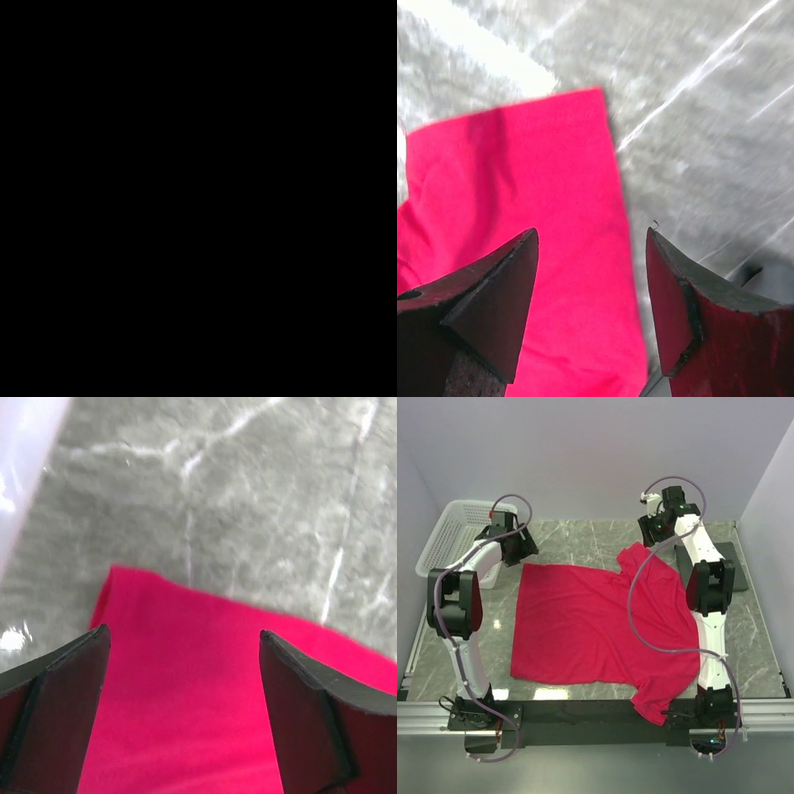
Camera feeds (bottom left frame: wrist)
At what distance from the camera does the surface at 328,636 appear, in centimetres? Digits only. 27.2
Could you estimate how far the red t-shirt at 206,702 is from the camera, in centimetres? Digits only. 24.2
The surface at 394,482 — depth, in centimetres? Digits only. 26.2
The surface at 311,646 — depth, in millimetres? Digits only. 267
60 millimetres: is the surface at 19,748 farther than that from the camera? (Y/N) Y
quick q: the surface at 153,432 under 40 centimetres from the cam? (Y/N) Y
